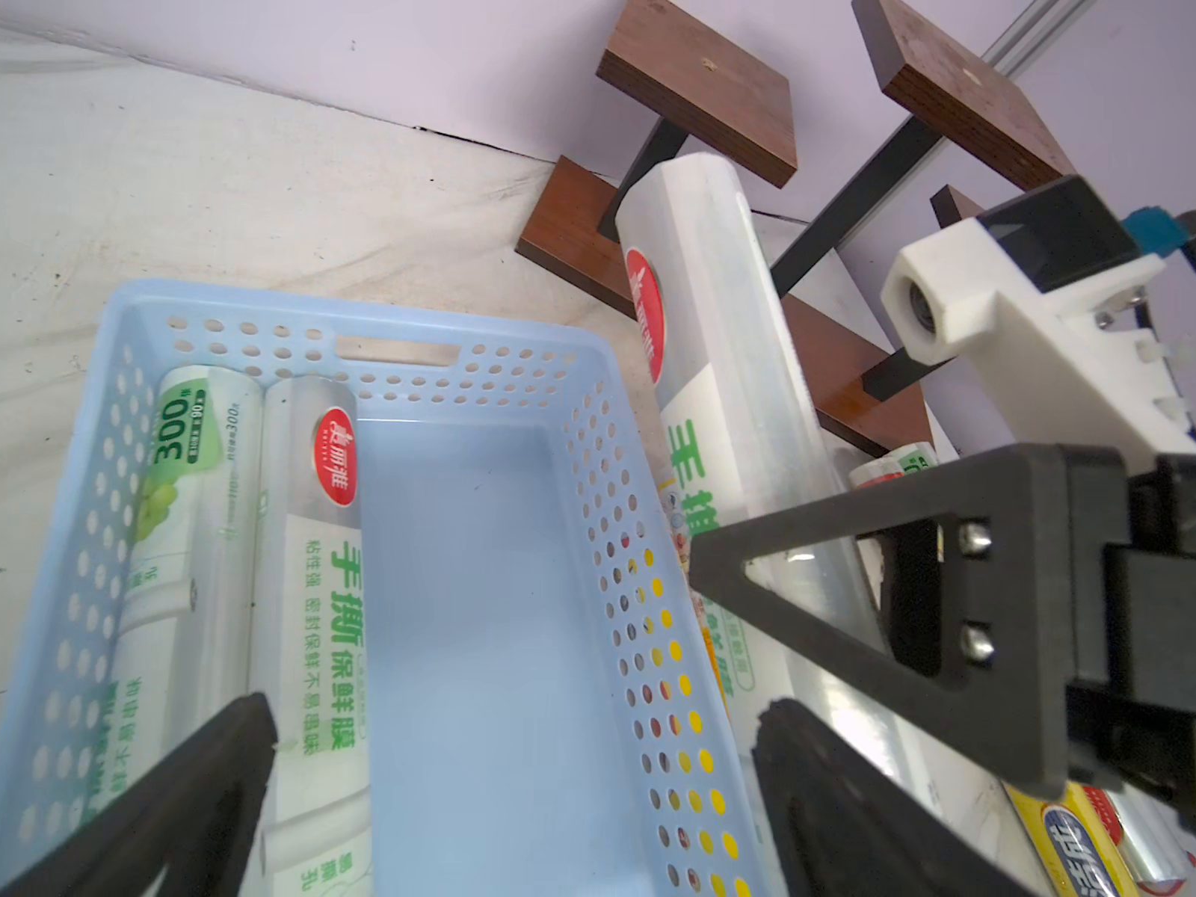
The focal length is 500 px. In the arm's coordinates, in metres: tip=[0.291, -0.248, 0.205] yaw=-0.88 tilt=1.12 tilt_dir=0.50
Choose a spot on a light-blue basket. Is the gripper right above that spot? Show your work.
Light-blue basket: at (556, 774)
Going straight down, the gripper lands at: (382, 781)
Offset right in the image: about 0.090 m
Offset up in the image: about 0.004 m
Image right, in the arm's axes = (cos(yaw), sin(yaw)) = (cos(-0.88), sin(-0.88)) = (0.637, -0.771)
Image up, in the arm's axes = (-sin(yaw), cos(yaw)) = (0.771, 0.637)
Move = offset right * image right + offset up * image up = 0.090 * (0.637, -0.771) + 0.004 * (0.771, 0.637) = (0.060, -0.067) m
Target = tip + move = (0.291, -0.248) + (0.060, -0.067) = (0.351, -0.315) m
Distance to move = sqrt(0.060^2 + (-0.067)^2) = 0.090 m
Lined up (within 0.02 m)? 0.090 >= 0.02, so no
